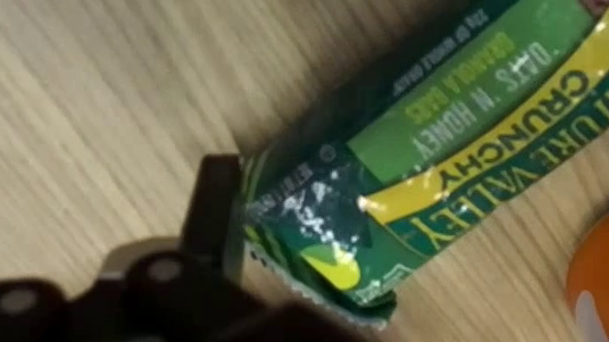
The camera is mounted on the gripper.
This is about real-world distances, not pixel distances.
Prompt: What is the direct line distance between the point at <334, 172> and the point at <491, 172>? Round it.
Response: 3 cm

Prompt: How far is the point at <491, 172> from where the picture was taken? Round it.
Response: 17 cm

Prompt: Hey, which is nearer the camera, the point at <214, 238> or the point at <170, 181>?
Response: The point at <214, 238>

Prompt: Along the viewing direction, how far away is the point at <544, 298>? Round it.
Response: 23 cm

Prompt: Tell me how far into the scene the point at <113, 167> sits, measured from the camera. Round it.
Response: 20 cm

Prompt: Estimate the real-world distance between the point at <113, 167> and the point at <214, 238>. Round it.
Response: 8 cm

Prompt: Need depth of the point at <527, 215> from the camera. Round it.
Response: 21 cm

